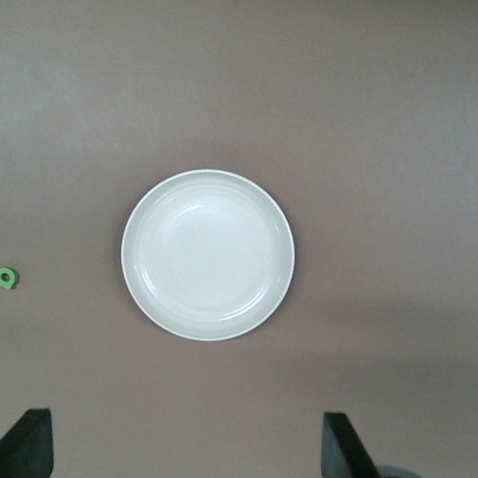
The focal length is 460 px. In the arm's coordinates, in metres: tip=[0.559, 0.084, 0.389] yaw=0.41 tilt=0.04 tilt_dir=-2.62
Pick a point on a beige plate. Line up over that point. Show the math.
Beige plate: pixel (208, 255)
Spot straight below the gripper: (222, 266)
Offset right in the picture ≈ -0.016 m
Offset up in the picture ≈ 0.013 m
Picture right, in the arm's axes = (cos(yaw), sin(yaw)) = (cos(0.41), sin(0.41)) = (0.917, 0.399)
Picture up, in the arm's axes = (-sin(yaw), cos(yaw)) = (-0.399, 0.917)
Move = offset right × picture right + offset up × picture up = -0.016 × (0.917, 0.399) + 0.013 × (-0.399, 0.917) = (-0.020, 0.006) m
Target = tip + move = (0.559, 0.084) + (-0.020, 0.006) = (0.539, 0.090) m
Distance to move = √((-0.020)² + 0.006²) = 0.021 m
Lined up before moving (within 0.02 m)? 0.021 ≥ 0.02, so no
